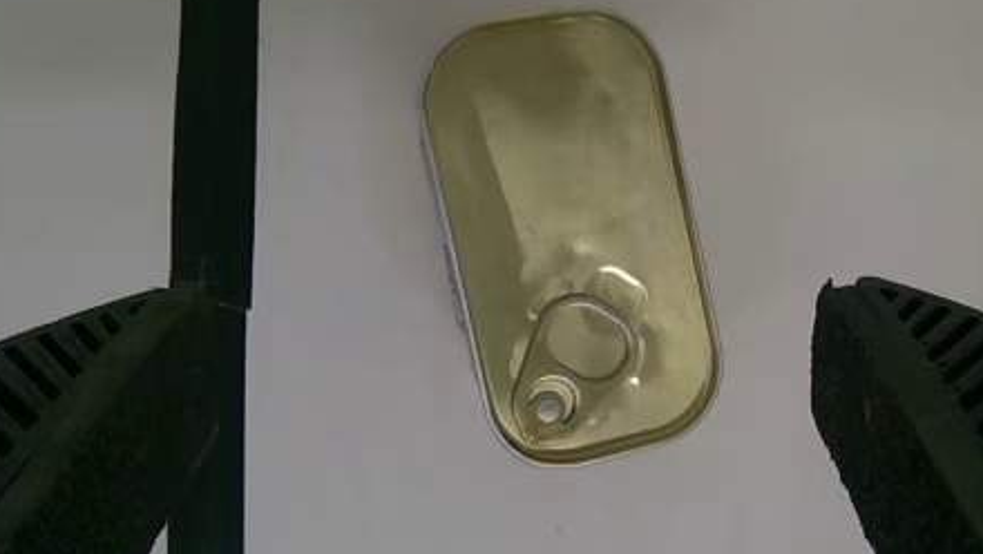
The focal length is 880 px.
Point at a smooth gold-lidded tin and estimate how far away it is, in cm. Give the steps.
Pixel: (555, 141)
Edge pixels: (525, 18), (614, 451)
Span in the image = √((614 − 525)² + (451 − 18)²) = 442 px
Actual span ≈ 9.9 cm
Depth = focal length × actual span / span in the image = 880 × 9.9 / 442 = 19.7 cm
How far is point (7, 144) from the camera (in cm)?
21.3
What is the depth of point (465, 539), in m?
0.24
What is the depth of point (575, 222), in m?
0.20
